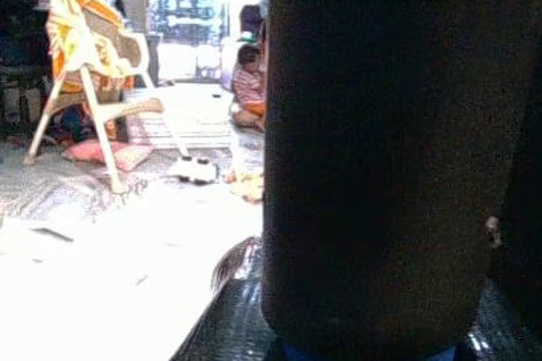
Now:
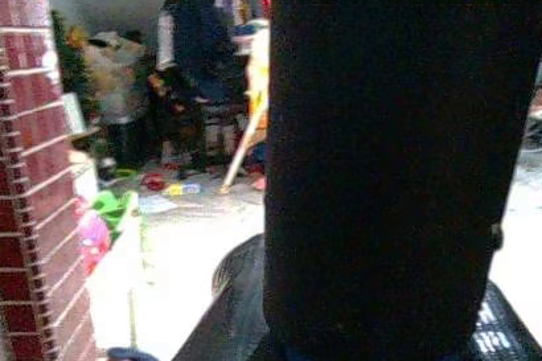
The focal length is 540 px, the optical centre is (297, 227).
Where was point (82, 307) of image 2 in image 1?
out of view
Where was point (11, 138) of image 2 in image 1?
out of view
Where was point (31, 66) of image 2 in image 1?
out of view
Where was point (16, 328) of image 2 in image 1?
out of view
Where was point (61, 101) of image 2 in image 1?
out of view
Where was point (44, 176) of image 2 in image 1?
out of view
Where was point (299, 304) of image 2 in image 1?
on the gripper
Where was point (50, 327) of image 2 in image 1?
out of view
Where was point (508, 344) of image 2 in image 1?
on the gripper
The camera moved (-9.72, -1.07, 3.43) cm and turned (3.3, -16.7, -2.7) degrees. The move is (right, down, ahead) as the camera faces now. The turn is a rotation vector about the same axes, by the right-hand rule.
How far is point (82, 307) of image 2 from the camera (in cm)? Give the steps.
Match in image 1: out of view, so can't triangulate
Depth by eye ≈ 87.5 cm
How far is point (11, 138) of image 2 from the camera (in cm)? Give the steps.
Match in image 1: out of view, so can't triangulate
Depth by eye ≈ 65.9 cm
